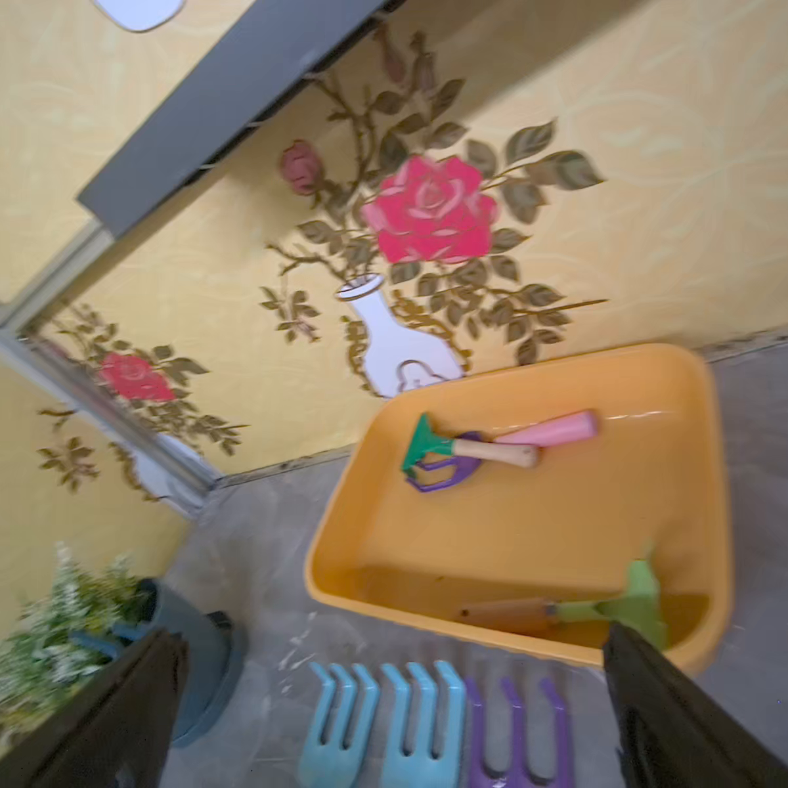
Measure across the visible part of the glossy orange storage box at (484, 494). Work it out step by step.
Actual span ~ 35.7 cm
Endpoints: (339, 484), (727, 512)
Apparent span = sqrt((727 - 339)**2 + (512 - 484)**2) = 389 px
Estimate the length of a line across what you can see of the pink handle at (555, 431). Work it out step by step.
Actual span ~ 9.1 cm
Endpoints: (506, 443), (597, 422)
Apparent span = sqrt((597 - 506)**2 + (443 - 422)**2) = 93 px
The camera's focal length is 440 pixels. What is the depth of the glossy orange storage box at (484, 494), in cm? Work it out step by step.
Depth = focal length * actual span / apparent span = 440 * 35.7 / 389 = 40.4 cm
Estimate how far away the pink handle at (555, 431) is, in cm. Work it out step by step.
Depth = focal length * actual span / apparent span = 440 * 9.1 / 93 = 43.1 cm
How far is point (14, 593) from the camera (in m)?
0.627
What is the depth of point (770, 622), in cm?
28.0
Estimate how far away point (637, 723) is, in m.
0.080
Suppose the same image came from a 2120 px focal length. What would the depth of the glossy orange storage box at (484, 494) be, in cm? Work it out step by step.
Depth = focal length * actual span / apparent span = 2120 * 35.7 / 389 = 194.6 cm
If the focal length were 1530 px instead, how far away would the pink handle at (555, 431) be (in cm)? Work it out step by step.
Depth = focal length * actual span / apparent span = 1530 * 9.1 / 93 = 149.7 cm
